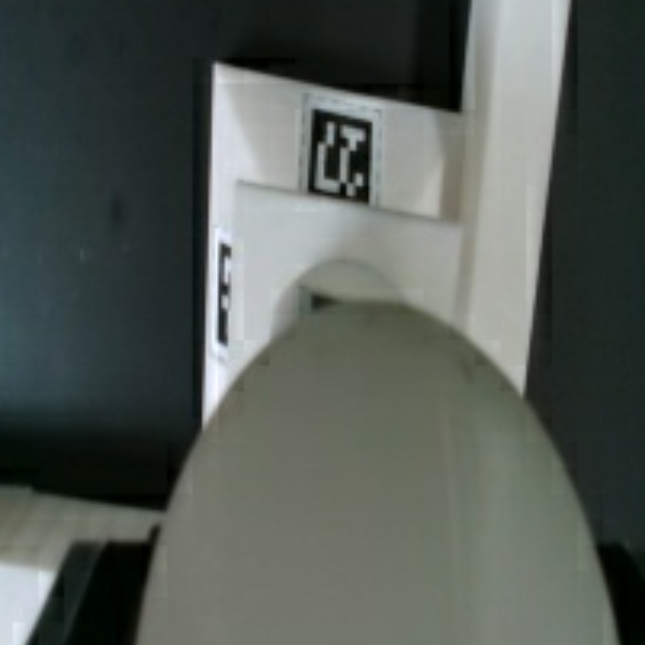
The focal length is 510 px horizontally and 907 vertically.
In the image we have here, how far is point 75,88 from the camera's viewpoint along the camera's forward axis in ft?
0.58

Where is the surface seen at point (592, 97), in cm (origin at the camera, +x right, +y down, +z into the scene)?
(9.6, -4.5, 17.9)

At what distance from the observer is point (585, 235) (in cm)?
18.6

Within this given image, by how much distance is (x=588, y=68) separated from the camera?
0.584 ft

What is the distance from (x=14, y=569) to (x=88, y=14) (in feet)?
0.35

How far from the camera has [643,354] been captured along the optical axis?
19.3cm

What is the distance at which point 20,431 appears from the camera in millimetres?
193

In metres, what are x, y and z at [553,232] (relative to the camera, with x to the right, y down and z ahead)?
(0.085, -0.019, 0.186)

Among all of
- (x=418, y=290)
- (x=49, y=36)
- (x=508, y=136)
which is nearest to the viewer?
(x=418, y=290)

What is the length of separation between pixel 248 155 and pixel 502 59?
0.258 feet

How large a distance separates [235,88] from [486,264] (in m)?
0.09

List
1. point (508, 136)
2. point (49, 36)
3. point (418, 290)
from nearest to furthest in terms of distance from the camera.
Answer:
point (418, 290) → point (508, 136) → point (49, 36)

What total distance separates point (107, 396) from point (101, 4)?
3.11 inches

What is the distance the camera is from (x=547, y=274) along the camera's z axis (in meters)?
0.19

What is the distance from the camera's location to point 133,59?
0.17 meters

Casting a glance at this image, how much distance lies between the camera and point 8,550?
0.17 metres

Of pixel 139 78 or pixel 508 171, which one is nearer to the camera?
pixel 508 171

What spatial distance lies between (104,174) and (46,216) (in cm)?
2.3

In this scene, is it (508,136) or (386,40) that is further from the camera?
(386,40)

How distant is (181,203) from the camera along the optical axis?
0.597 ft

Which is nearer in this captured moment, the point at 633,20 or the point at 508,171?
the point at 508,171

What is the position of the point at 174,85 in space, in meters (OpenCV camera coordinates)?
(-0.051, -0.047, 0.176)

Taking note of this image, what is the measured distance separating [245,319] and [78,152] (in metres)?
0.09
